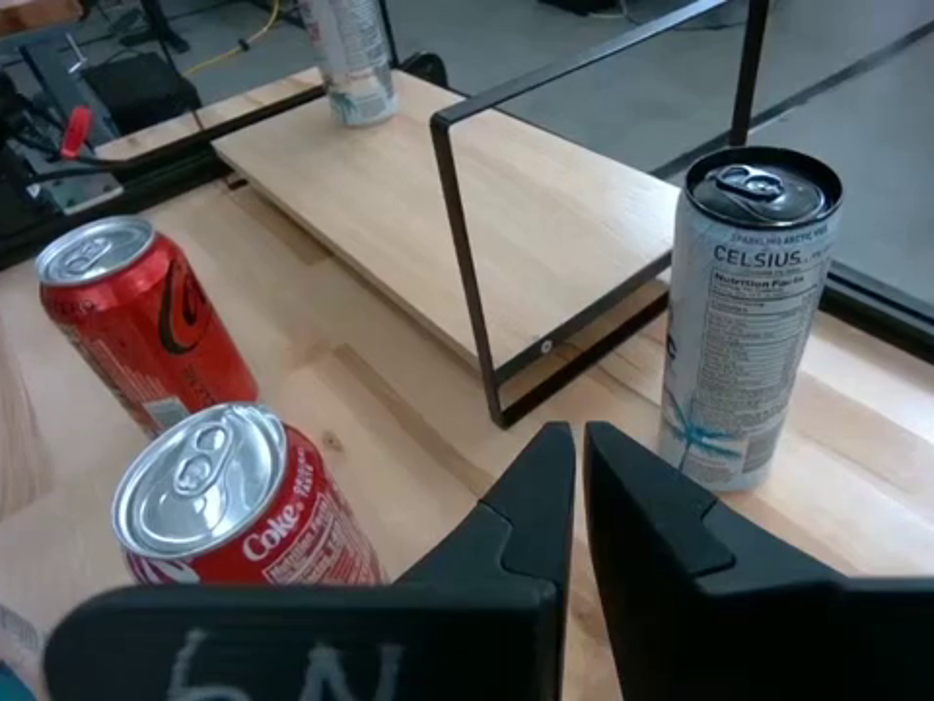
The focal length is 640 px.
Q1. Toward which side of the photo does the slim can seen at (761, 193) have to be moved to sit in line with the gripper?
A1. left

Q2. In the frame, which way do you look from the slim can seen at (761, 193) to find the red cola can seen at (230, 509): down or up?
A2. down

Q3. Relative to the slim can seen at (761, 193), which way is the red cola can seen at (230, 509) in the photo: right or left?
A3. left

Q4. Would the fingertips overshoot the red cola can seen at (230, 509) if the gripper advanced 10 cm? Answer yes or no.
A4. yes

